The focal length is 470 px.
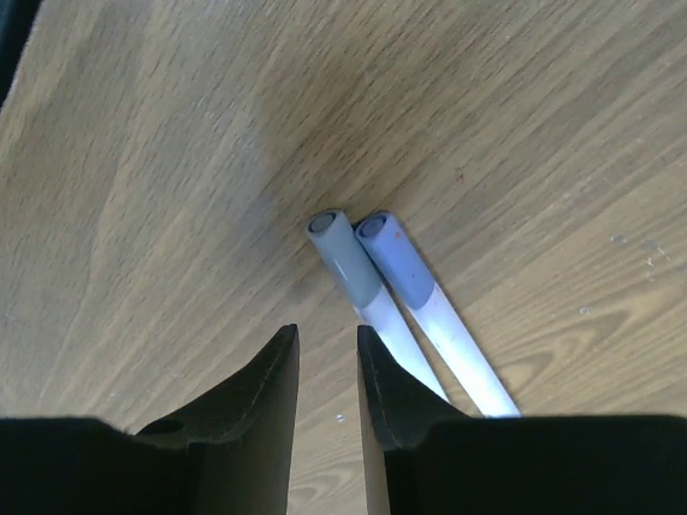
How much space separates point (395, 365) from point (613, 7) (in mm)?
92

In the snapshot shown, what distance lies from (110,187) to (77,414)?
0.132 metres

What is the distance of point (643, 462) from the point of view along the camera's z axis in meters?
0.032

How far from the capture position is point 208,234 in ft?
0.479

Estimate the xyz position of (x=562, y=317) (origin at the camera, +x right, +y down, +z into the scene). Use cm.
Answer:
(7.7, 2.1, 16.3)

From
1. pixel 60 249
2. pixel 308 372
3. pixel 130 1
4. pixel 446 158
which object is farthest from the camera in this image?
pixel 308 372

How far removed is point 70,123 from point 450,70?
0.099m

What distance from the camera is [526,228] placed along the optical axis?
14.1cm

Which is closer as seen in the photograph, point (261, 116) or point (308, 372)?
point (261, 116)

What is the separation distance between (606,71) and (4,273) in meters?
0.191

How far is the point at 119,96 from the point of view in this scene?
0.393 feet

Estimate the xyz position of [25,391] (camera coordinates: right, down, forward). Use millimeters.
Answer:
(-139, 59, 204)

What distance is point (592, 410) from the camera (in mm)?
198

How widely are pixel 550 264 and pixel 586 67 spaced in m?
0.061

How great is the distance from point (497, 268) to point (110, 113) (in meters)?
0.120

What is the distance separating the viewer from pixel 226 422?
0.076 m

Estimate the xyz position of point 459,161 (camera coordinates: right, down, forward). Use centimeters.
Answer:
(3.1, -2.6, 12.8)

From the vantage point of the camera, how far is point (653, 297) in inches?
6.15

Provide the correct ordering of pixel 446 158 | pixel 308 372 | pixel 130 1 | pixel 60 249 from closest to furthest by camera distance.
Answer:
pixel 130 1 < pixel 446 158 < pixel 60 249 < pixel 308 372

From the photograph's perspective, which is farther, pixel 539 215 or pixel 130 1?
pixel 539 215

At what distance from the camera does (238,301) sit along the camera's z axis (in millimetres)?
164

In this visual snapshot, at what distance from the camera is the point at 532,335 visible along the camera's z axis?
0.170 metres
